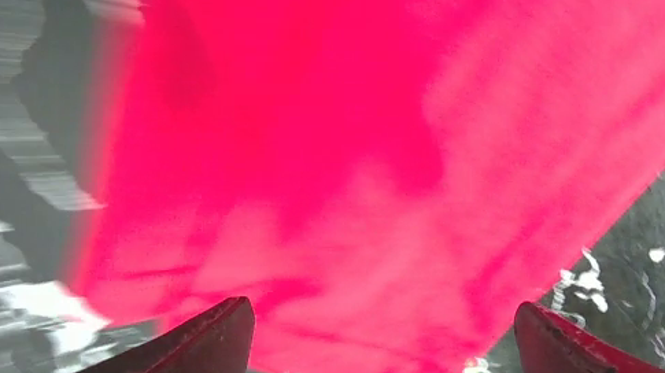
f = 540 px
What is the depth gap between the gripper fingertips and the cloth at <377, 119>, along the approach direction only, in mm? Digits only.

71

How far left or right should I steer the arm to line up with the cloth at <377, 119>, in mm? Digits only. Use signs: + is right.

-3

